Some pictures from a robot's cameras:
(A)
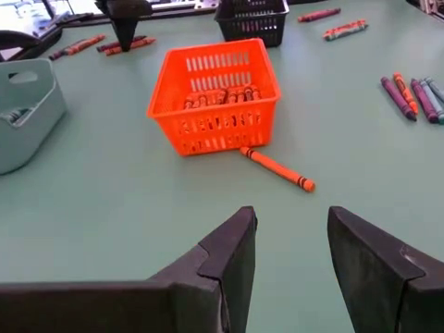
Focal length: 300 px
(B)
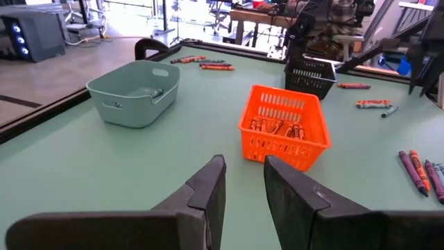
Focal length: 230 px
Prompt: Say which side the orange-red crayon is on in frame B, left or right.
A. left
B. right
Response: B

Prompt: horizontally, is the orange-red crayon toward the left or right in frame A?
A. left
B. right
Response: B

